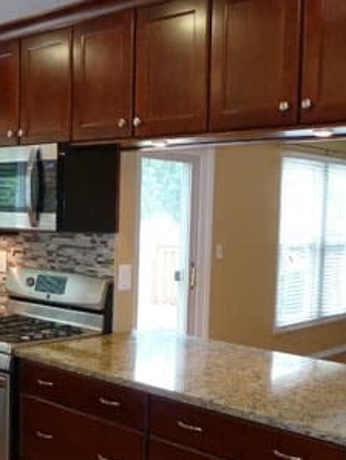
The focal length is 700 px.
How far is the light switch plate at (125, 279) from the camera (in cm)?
342.2
